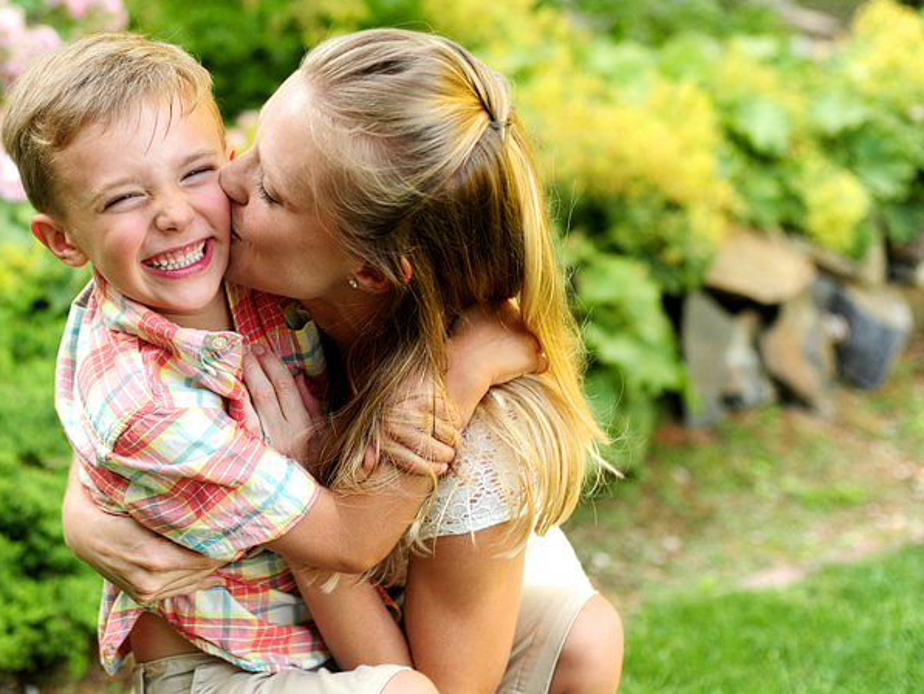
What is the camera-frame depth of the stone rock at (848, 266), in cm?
487.1
